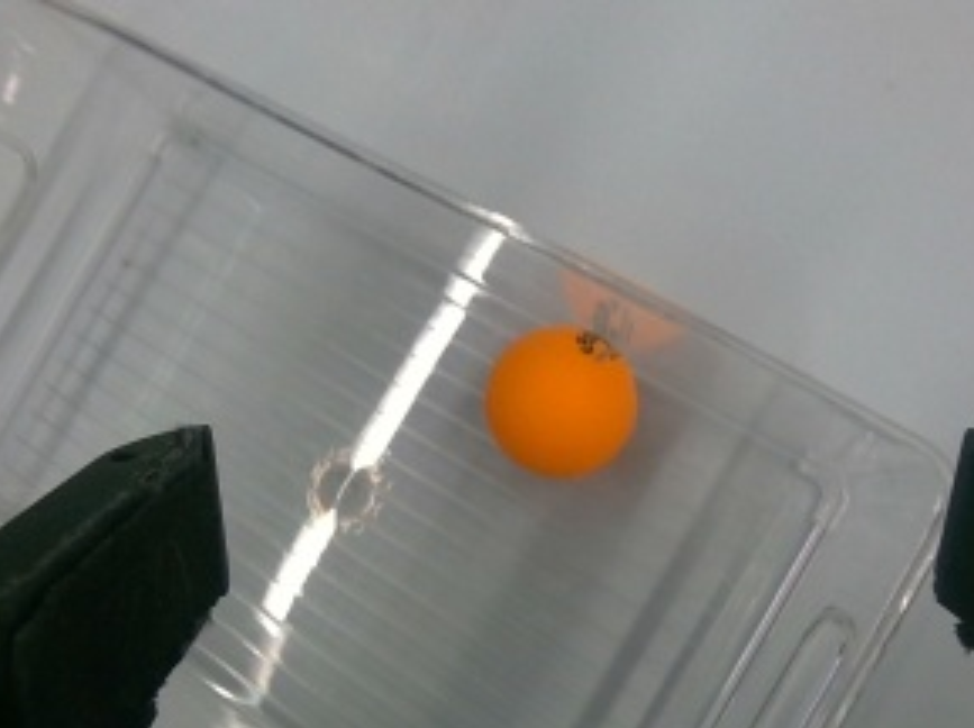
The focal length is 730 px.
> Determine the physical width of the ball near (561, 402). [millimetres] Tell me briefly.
I'd put it at 40 millimeters.
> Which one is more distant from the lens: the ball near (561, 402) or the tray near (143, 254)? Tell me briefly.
The tray is the more distant one.
